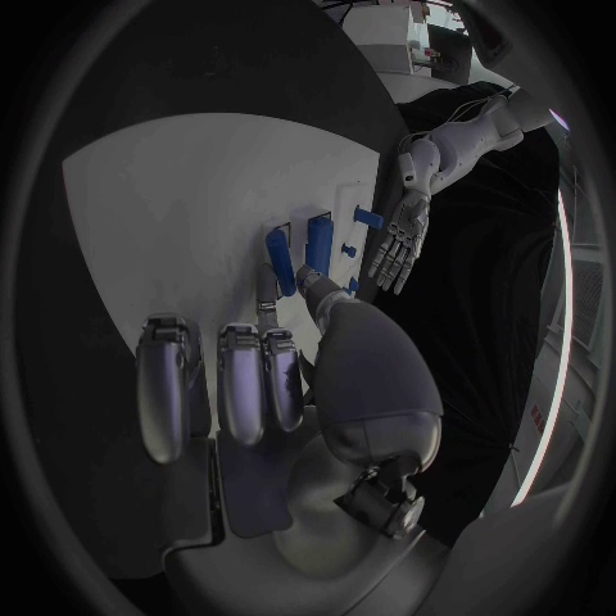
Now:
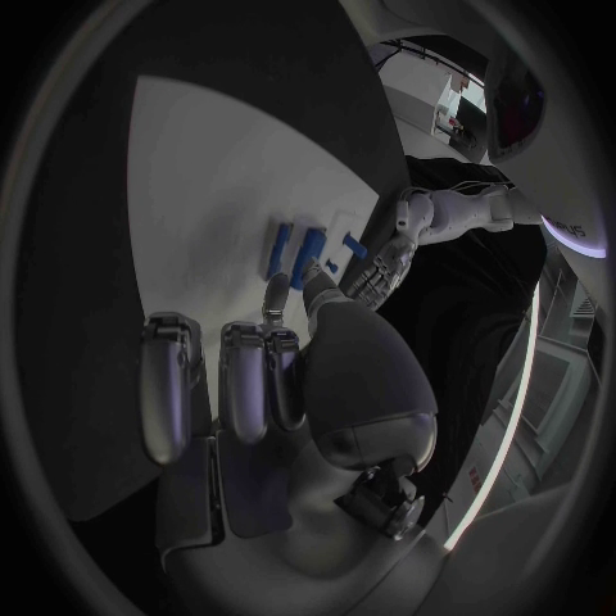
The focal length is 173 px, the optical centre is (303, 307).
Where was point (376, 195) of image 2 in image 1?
[376, 154]
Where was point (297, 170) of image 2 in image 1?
[276, 160]
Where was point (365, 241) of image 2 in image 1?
[378, 209]
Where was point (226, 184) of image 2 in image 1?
[195, 213]
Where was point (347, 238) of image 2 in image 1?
[357, 212]
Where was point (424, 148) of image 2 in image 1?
[409, 90]
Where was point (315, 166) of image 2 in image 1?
[297, 147]
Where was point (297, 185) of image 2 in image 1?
[282, 177]
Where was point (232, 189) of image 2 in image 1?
[205, 215]
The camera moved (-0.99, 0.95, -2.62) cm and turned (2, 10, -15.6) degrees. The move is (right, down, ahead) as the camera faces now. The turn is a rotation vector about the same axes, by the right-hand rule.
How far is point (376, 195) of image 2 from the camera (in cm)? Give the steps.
In image 1: (376, 154)
Lens distortion: too large to triangulate
Estimated depth ≈ 31.6 cm
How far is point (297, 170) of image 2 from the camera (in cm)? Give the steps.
In image 1: (276, 160)
Lens distortion: too large to triangulate
Estimated depth ≈ 14.1 cm
